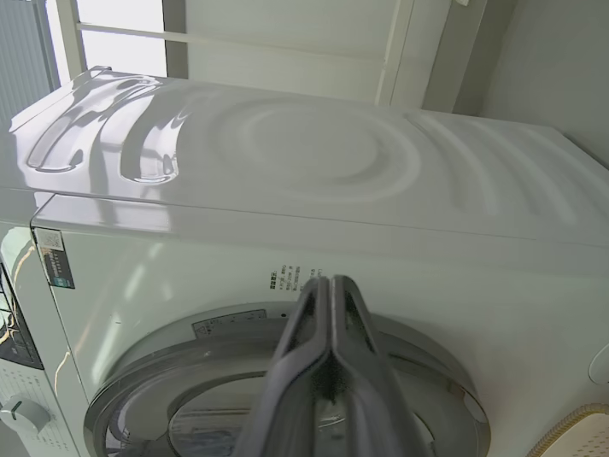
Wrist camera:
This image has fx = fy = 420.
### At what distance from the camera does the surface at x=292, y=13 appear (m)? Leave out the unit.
1.099

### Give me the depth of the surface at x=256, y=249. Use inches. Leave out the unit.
14.5

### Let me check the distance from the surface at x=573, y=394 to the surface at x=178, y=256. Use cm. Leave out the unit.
46.4

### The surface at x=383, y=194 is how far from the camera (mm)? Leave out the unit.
456

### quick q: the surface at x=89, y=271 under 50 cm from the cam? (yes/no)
yes

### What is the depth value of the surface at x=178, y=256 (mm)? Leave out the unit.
372

